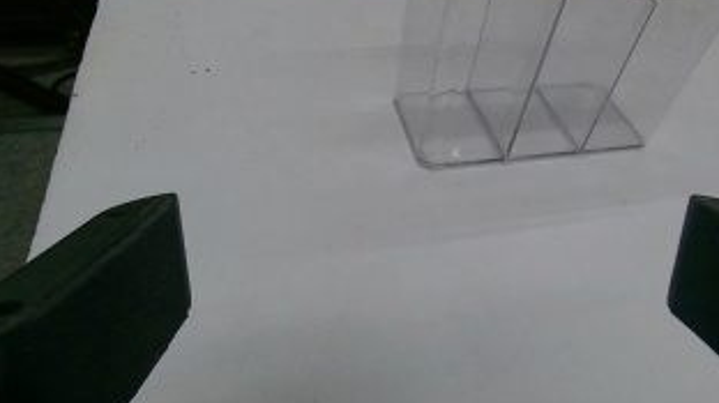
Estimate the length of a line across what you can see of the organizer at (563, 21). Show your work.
Real size: about 13.6 cm
Edges: (402, 49), (704, 49)
Size in the image = 704 - 402 = 302 px
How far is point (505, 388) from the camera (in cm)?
16.5
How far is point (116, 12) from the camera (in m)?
0.30
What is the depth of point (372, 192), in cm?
22.1
